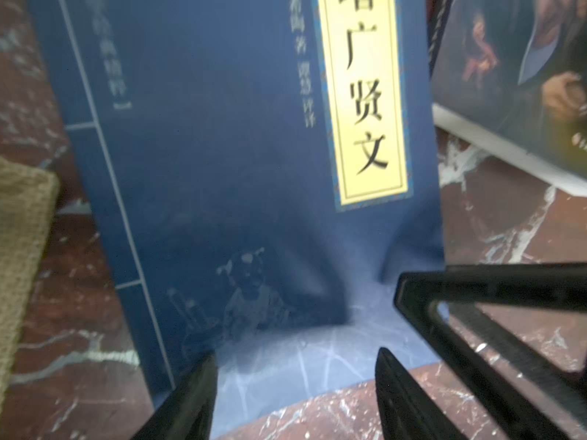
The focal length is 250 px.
The z-distance from the camera to the dark portrait book seen at (554, 95) is 12.2 cm.
Weighing point (369, 356) against point (176, 173) for camera distance, the nearer is point (176, 173).
Measured from the camera, the navy book seen at (211, 171) is 8.7 cm away.
The photo places point (410, 170) at a depth of 10.5 cm.
Point (448, 35) lies at roughly 10.3 cm from the camera.
